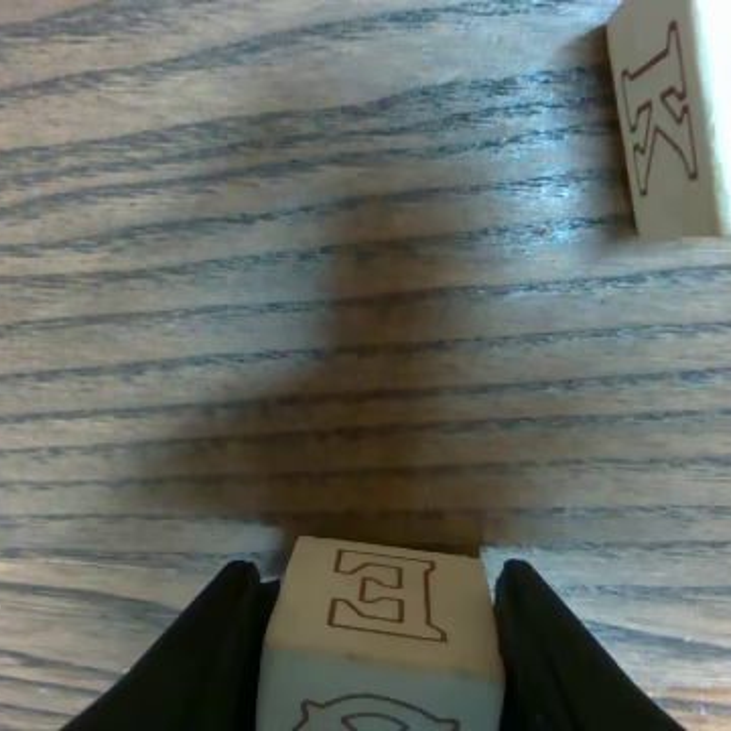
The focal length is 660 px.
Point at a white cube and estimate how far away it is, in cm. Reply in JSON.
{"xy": [382, 656], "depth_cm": 7.7}
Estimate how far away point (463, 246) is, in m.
0.099
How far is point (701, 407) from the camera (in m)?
0.100
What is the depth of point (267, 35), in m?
0.095
